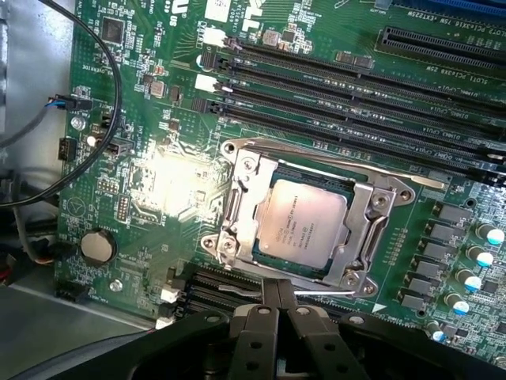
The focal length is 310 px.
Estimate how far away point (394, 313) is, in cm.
17.4
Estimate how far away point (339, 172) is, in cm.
15.8
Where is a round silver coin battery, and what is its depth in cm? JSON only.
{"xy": [96, 246], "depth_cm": 18.6}
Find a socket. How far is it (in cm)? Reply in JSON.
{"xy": [236, 198], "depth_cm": 16.4}
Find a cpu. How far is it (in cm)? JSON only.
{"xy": [303, 226], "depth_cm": 16.1}
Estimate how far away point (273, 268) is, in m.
0.171
